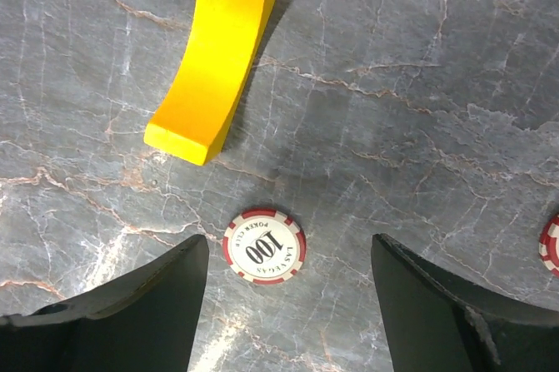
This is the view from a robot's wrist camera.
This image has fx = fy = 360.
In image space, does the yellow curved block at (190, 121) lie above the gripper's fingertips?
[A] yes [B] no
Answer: [A]
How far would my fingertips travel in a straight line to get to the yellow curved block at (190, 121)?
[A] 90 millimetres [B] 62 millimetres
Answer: [B]
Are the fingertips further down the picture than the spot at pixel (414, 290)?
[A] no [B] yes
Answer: [A]
